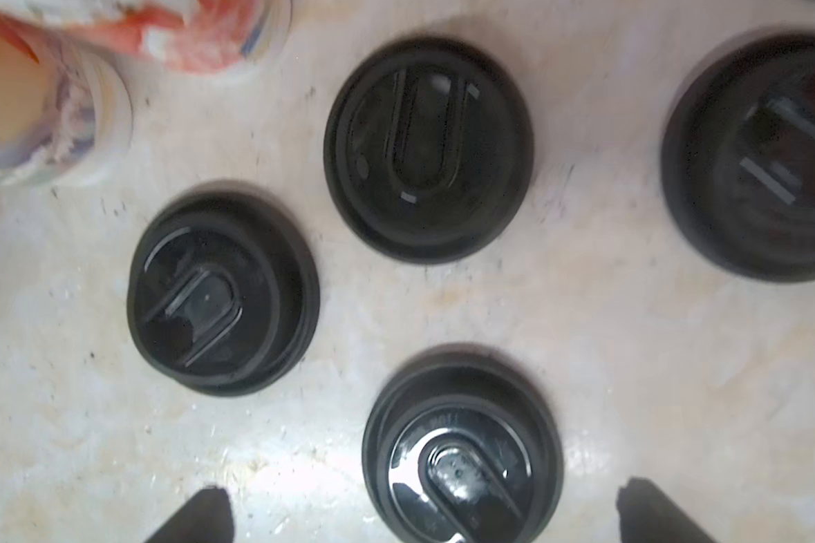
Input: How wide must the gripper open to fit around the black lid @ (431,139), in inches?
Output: Approximately 3.4 in.
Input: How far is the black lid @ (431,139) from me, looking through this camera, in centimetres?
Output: Approximately 19.0 cm.
